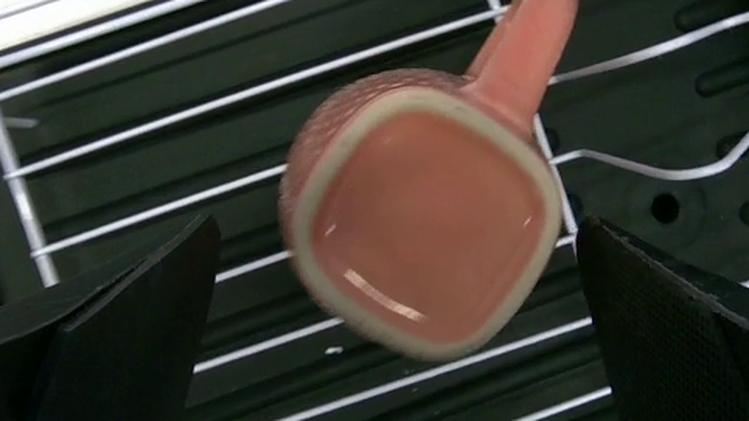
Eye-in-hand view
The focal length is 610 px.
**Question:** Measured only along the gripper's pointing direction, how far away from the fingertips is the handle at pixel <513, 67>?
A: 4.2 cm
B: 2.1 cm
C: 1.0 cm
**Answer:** B

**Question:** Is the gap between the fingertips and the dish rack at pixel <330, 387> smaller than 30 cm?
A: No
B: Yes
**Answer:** B

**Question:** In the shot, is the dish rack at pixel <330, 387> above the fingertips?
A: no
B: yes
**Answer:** A

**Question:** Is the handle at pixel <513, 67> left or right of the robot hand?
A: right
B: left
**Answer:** A

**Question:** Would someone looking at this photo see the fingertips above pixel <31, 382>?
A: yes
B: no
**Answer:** A

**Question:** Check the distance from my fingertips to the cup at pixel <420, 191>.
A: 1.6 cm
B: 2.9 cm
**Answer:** B

